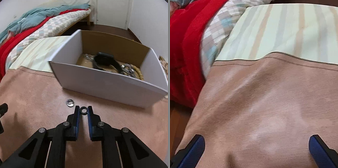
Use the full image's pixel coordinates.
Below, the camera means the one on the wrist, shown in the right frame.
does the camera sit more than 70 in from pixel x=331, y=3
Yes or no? no
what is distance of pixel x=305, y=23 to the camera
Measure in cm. approx. 23 cm
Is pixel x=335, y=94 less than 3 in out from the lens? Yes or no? no
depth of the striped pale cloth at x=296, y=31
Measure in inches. approx. 9 in
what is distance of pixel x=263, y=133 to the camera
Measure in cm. approx. 15 cm
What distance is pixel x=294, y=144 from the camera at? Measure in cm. approx. 13 cm
